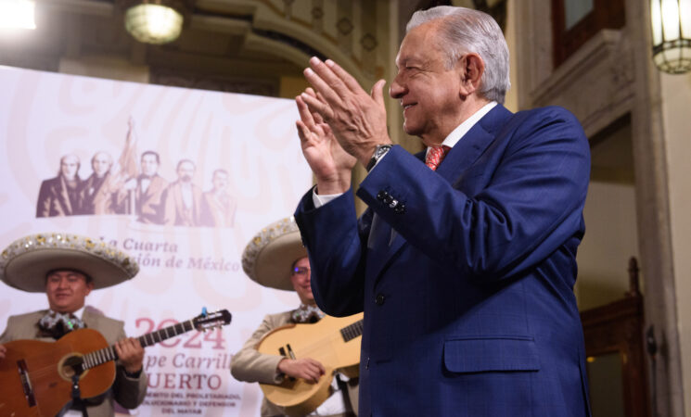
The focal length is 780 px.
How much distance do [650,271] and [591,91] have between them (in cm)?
169

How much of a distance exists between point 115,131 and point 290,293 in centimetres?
116

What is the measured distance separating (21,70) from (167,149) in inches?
31.1

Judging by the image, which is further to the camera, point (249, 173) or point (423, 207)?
point (249, 173)

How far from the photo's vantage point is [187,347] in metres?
3.57

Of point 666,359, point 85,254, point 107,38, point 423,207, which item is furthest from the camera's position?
point 107,38

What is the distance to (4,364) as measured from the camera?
3420 mm

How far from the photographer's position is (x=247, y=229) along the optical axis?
381 cm

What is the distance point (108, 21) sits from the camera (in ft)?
31.9

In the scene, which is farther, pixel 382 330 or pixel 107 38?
pixel 107 38

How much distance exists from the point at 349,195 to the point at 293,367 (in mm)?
2112

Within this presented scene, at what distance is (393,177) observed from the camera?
1318mm

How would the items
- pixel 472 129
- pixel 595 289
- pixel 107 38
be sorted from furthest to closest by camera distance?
1. pixel 107 38
2. pixel 595 289
3. pixel 472 129

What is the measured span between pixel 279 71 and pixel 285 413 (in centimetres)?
800

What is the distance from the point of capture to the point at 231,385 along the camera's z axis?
358 centimetres

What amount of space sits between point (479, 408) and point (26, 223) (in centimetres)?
288

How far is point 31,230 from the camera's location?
3600 millimetres

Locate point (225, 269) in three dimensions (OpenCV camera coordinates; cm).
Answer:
(-57, 29, 372)

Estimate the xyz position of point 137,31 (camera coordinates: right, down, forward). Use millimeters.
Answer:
(-1982, -1695, 7480)

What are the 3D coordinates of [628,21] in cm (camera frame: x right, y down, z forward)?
(199, -131, 551)

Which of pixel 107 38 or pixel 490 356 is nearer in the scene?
pixel 490 356

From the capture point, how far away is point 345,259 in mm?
1652

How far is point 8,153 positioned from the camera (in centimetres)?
363
